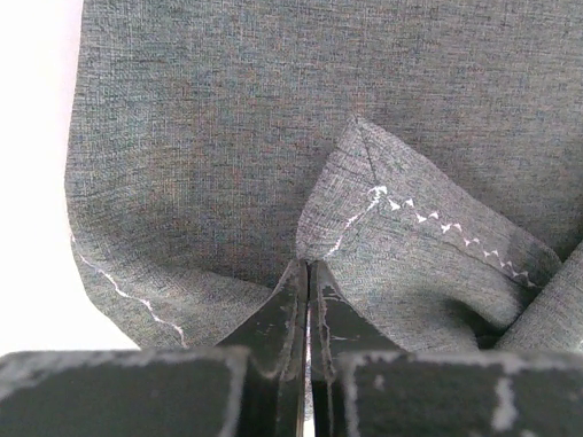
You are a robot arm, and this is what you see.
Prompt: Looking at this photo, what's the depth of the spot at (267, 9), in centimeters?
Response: 17.9 centimeters or so.

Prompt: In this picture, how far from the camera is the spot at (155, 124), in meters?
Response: 0.180 meters from the camera.

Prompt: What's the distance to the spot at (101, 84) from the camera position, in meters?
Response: About 0.163 meters.

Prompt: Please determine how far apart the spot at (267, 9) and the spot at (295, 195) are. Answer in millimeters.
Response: About 79 millimeters apart.

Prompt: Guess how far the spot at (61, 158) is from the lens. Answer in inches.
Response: Approximately 7.2 inches.

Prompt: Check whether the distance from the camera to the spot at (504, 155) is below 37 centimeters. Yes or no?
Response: Yes.

